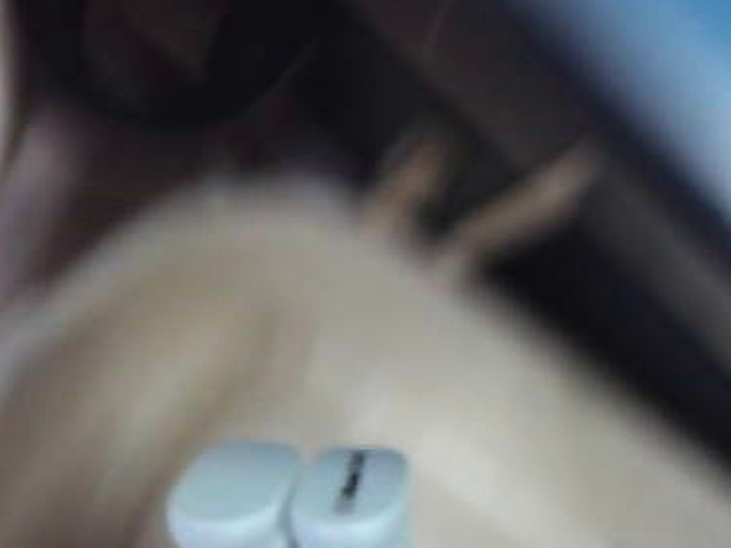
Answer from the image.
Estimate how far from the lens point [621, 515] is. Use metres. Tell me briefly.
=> Roughly 0.172 metres.
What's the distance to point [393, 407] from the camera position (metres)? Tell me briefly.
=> 0.174 metres, roughly.
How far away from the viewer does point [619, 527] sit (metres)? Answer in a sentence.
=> I'd estimate 0.177 metres.
